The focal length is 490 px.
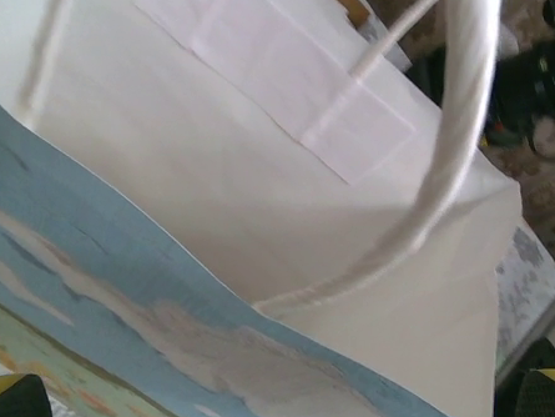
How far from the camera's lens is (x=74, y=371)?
233 mm

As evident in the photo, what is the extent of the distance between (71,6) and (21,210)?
5.01 inches

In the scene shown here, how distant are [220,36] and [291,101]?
1.63 inches

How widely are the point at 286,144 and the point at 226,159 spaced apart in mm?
37

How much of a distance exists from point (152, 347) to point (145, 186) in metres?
0.15

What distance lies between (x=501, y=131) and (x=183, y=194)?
0.993 ft

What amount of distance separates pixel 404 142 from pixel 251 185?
3.34 inches

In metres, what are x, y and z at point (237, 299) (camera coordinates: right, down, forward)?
(-0.009, 0.020, 0.108)

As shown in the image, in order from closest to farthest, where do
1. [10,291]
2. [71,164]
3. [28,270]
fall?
[71,164] → [28,270] → [10,291]

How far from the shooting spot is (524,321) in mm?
601

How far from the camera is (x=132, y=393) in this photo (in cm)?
21.6

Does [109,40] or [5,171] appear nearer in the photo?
[5,171]

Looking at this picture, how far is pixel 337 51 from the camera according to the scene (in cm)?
19.6

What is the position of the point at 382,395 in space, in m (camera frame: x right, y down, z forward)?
(0.026, 0.047, 0.122)

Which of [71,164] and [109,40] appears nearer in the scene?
[71,164]

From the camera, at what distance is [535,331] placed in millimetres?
604

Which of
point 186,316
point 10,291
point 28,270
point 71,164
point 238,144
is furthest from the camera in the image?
point 238,144

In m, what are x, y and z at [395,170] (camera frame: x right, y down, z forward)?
(0.053, -0.017, 0.218)

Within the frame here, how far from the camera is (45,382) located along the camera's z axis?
29.0 centimetres

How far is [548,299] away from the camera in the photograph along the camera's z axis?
0.65 metres

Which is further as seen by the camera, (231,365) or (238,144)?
(238,144)

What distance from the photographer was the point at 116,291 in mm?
138

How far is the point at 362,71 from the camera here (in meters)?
0.20
